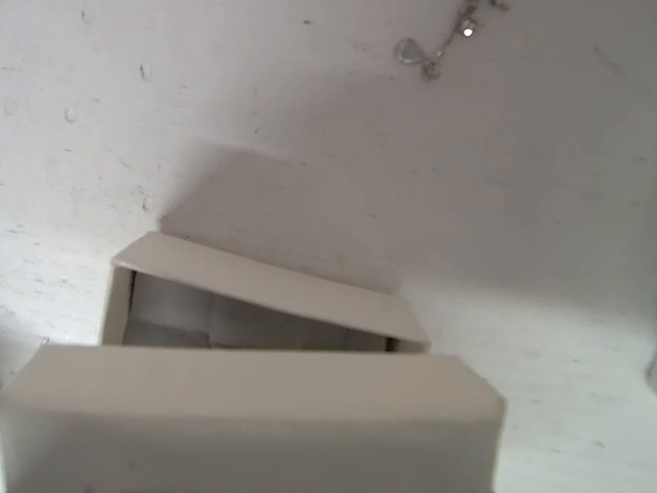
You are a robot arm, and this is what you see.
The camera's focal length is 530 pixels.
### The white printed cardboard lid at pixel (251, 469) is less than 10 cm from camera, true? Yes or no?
yes

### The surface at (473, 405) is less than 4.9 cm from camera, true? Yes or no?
no

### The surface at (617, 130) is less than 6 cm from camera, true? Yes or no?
no

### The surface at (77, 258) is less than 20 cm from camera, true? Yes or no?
yes

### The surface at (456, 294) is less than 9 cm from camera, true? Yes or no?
no

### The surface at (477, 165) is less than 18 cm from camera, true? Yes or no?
yes

